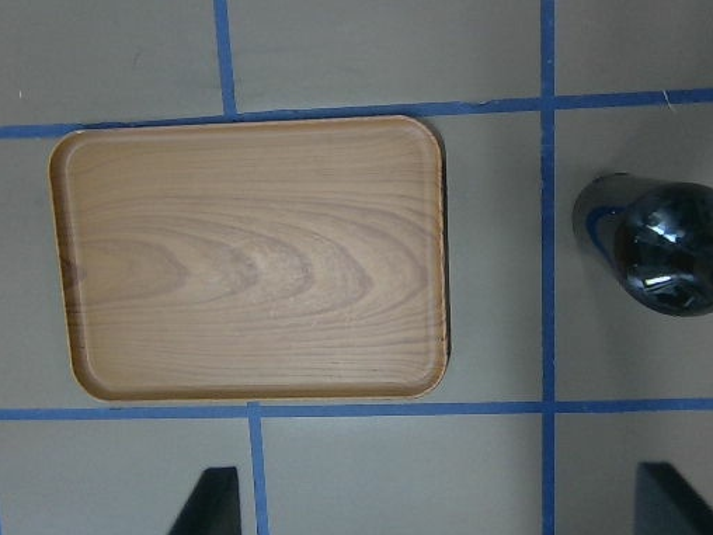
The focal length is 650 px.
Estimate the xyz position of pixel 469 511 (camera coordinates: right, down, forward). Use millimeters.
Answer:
(95, 205, 549)

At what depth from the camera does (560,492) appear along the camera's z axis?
0.54 metres

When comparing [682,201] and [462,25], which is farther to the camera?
[462,25]

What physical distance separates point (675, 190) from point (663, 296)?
0.191 feet

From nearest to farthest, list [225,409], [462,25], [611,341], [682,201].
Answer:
1. [682,201]
2. [462,25]
3. [611,341]
4. [225,409]

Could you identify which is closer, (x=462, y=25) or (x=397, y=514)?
(x=462, y=25)

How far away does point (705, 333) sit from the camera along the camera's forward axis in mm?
499

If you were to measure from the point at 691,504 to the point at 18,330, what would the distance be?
0.56m

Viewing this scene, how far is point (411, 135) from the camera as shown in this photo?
0.49 metres

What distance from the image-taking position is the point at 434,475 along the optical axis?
54.6 centimetres

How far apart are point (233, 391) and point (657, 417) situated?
0.34 meters

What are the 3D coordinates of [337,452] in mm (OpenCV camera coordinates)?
(-16, 155, 552)

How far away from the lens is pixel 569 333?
511 mm

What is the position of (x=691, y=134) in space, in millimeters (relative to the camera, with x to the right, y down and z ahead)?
(249, -99, 472)

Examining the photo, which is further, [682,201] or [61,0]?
[61,0]

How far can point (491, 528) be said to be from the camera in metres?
0.55

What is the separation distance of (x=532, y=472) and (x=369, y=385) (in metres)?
0.15

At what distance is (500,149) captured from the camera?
0.49 meters

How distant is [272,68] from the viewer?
0.50 m

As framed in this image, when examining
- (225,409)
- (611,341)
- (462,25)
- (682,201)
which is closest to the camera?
(682,201)

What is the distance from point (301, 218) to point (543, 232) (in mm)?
190

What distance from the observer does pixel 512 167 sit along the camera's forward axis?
0.49 metres

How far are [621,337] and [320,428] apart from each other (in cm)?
25.5
